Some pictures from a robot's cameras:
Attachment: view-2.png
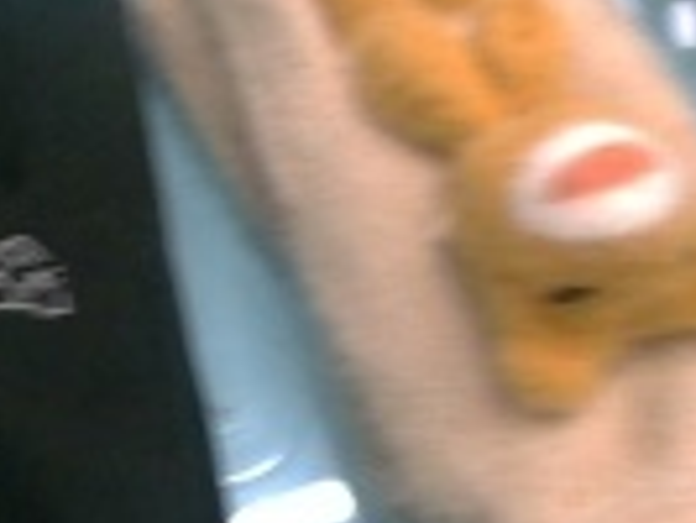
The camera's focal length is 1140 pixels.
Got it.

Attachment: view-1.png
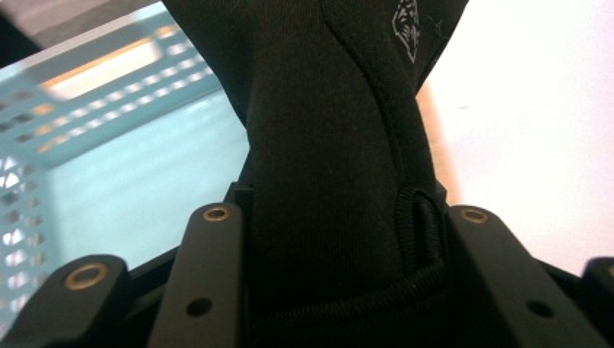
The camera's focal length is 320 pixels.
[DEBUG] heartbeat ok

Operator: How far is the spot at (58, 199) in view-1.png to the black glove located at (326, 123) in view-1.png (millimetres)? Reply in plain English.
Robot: Straight-line distance, the spot at (58, 199) in view-1.png to the black glove located at (326, 123) in view-1.png: 276 millimetres.
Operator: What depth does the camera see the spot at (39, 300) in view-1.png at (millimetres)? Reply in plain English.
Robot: The range from the camera to the spot at (39, 300) in view-1.png is 54 millimetres.
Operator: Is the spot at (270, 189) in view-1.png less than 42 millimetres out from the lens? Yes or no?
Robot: no
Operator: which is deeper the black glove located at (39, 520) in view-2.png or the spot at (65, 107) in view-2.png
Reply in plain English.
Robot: Seen from the camera, of the black glove located at (39, 520) in view-2.png and the spot at (65, 107) in view-2.png the further one is the spot at (65, 107) in view-2.png.
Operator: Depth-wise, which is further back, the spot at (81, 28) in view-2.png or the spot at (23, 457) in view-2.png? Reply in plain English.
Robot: Between the spot at (23, 457) in view-2.png and the spot at (81, 28) in view-2.png, the one that lies farther from the camera is the spot at (81, 28) in view-2.png.
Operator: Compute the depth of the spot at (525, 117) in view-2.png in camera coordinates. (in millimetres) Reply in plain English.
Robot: The spot at (525, 117) in view-2.png has a depth from the camera of 172 millimetres.
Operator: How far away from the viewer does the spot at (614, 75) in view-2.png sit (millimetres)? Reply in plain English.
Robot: The spot at (614, 75) in view-2.png appears at a camera distance of 184 millimetres.
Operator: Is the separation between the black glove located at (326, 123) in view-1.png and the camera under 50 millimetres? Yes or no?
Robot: no
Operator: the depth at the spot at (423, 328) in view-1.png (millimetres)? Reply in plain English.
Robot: The distance between the camera and the spot at (423, 328) in view-1.png comes out to 68 millimetres.
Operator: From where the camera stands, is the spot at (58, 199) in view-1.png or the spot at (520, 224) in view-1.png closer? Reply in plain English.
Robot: For the spot at (58, 199) in view-1.png versus the spot at (520, 224) in view-1.png, closer to the camera is the spot at (520, 224) in view-1.png.
